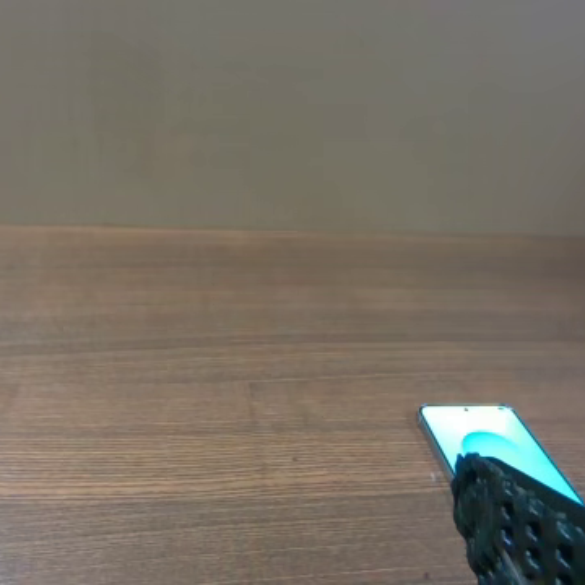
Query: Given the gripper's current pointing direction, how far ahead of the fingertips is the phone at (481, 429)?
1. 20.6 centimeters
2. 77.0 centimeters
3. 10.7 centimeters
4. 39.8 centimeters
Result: 1.
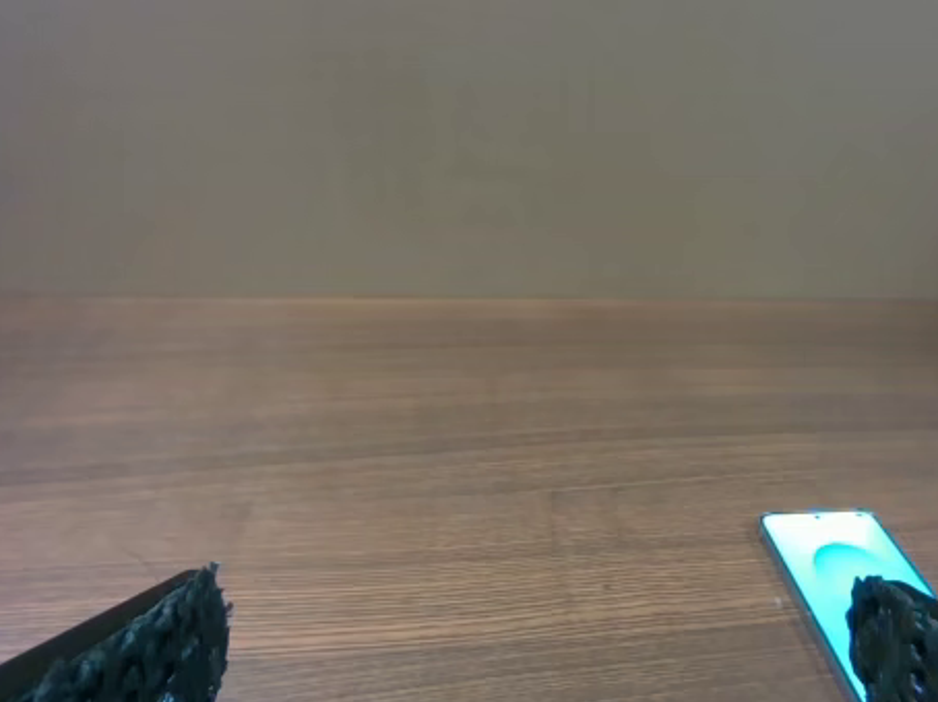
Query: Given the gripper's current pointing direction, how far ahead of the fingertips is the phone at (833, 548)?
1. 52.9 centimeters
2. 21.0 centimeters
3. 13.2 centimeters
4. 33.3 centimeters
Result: 2.
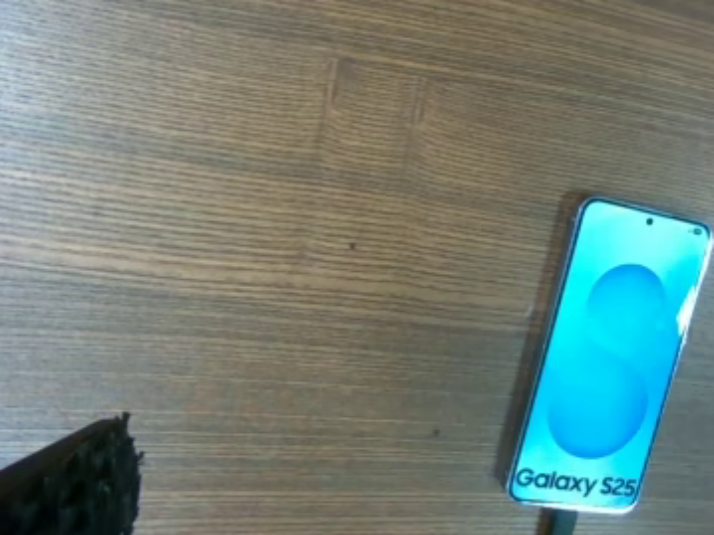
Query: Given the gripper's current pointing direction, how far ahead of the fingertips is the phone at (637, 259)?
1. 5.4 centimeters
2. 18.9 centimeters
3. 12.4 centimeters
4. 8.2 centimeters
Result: 2.
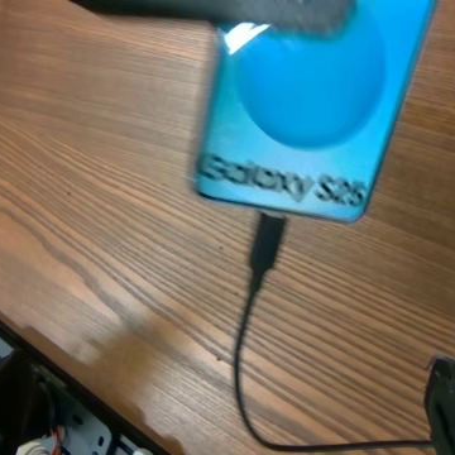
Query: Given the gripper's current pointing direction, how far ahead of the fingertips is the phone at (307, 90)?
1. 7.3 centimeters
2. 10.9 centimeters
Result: 1.
